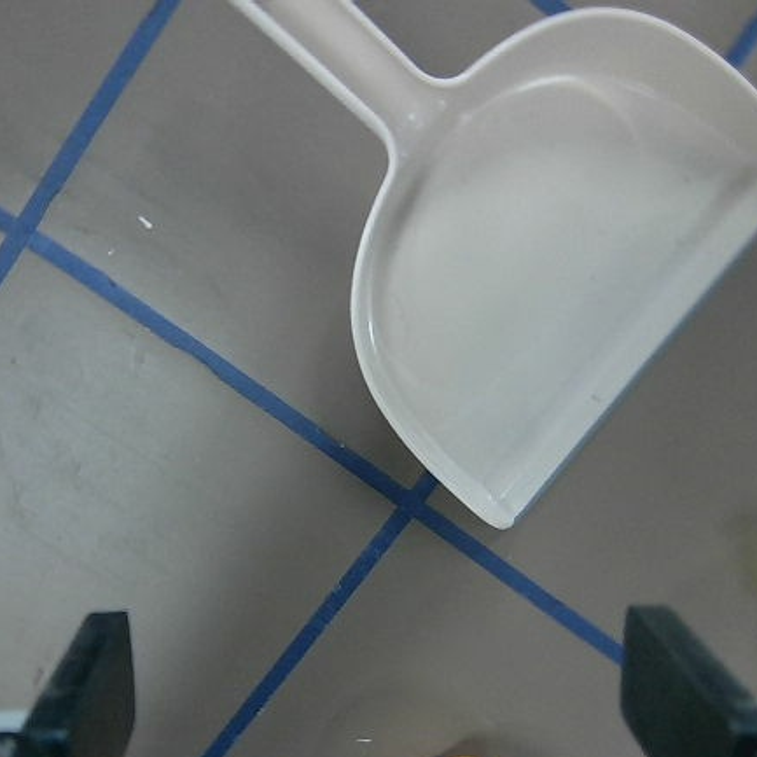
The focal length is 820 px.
From fingertips to the dustpan handle near [329, 35], what's the distance?
approximately 10.5 inches
